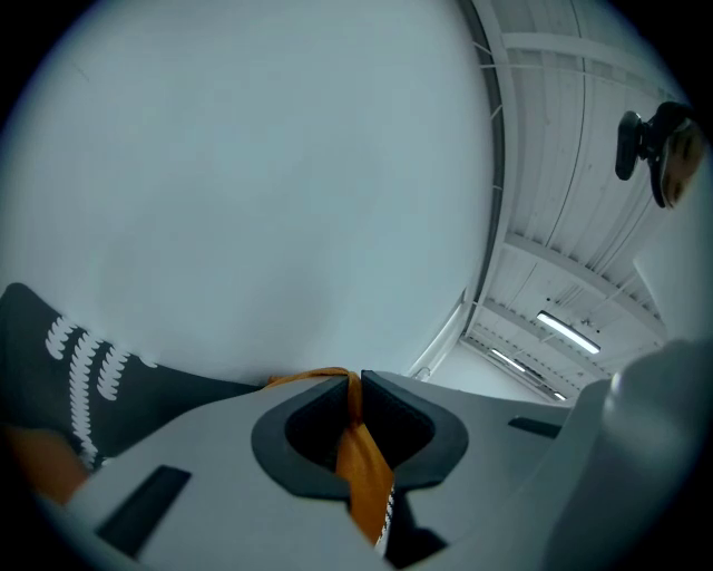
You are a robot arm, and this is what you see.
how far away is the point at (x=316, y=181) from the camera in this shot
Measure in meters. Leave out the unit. 0.342
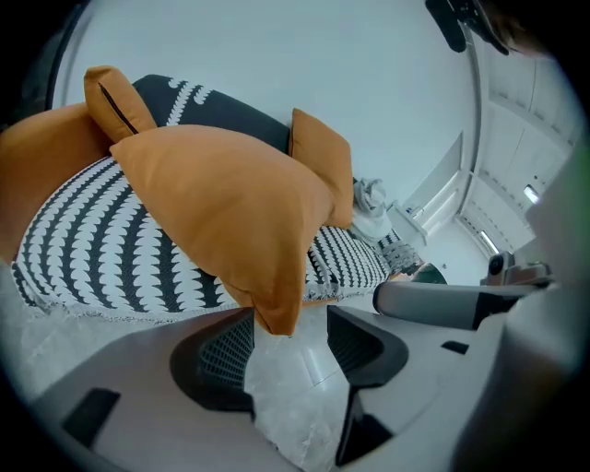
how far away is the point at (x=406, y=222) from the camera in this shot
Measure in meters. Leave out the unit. 1.277
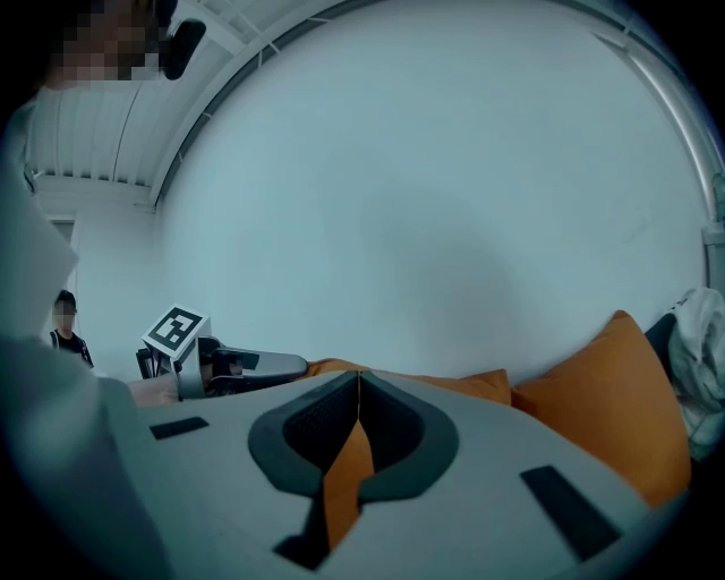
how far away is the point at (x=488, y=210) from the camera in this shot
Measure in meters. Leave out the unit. 0.300
